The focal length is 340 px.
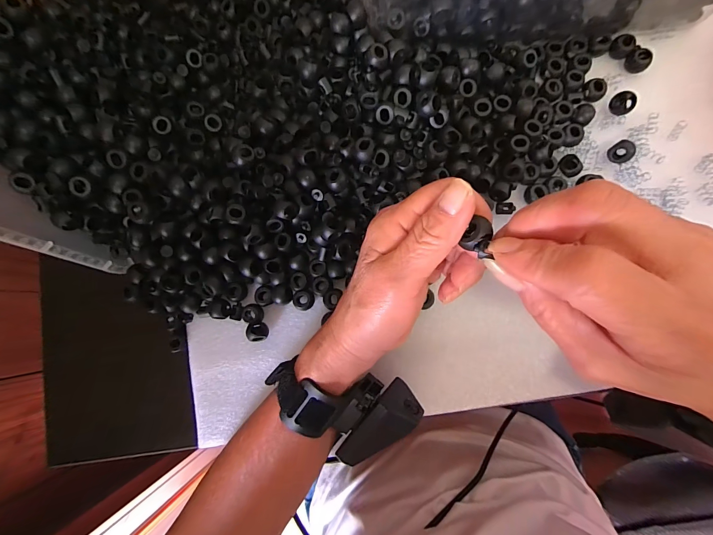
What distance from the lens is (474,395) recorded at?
265mm

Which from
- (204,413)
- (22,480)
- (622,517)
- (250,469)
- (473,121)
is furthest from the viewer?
(622,517)

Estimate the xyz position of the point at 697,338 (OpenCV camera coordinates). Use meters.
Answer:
(0.107, 0.022, 0.106)

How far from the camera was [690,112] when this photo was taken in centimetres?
27.1

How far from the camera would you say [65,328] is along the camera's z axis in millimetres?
318

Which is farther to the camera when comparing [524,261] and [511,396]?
[511,396]

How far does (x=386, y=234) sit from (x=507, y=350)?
0.531 ft

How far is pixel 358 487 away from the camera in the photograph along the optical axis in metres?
0.373

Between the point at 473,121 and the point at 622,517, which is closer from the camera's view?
the point at 473,121

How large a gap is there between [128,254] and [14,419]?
31.9 cm

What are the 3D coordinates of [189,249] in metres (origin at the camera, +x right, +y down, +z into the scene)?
(-0.135, -0.014, 0.271)

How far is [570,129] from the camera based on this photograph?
0.269m

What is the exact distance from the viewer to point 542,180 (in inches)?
10.72

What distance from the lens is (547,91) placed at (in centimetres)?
27.6

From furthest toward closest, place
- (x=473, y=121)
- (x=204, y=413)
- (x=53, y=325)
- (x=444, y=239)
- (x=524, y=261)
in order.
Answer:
(x=53, y=325), (x=204, y=413), (x=473, y=121), (x=444, y=239), (x=524, y=261)

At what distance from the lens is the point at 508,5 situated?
25.3 cm

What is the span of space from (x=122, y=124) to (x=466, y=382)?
1.089 ft

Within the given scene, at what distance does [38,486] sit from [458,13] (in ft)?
2.371

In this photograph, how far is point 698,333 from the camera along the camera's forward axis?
0.345 feet

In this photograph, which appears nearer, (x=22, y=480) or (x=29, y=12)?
(x=29, y=12)

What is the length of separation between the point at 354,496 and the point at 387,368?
19.5cm

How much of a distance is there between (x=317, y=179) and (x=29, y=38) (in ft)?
0.720

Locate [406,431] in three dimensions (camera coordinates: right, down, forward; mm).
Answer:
(33, 110, 225)
